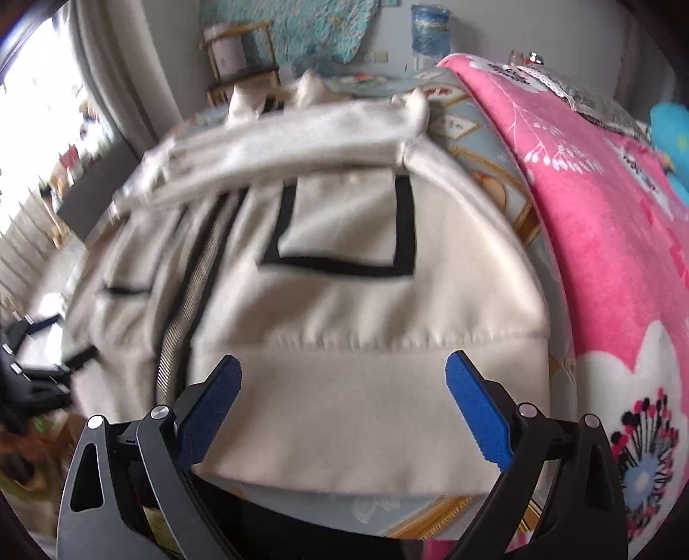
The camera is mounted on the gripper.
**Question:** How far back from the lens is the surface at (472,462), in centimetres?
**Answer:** around 10.6 cm

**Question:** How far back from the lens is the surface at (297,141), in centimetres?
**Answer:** around 28.2 cm

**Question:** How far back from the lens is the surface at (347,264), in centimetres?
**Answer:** around 19.0 cm

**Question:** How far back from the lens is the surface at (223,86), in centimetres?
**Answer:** around 97.9 cm

